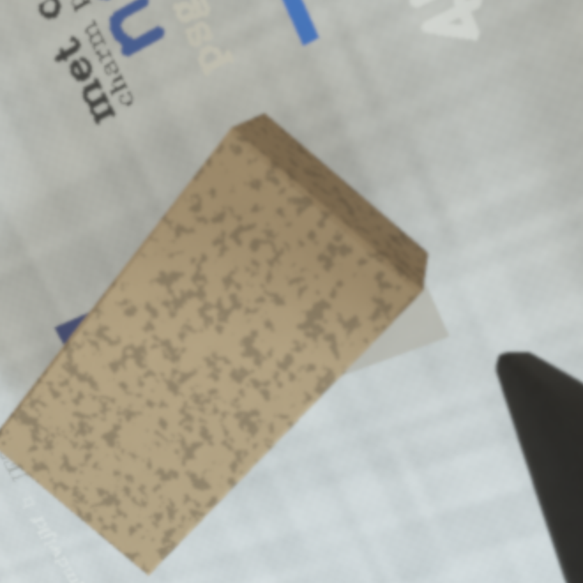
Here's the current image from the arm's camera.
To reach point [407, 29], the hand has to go right.
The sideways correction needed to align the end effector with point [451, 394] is 54 mm right.
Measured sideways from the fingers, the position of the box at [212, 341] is 9 mm right.
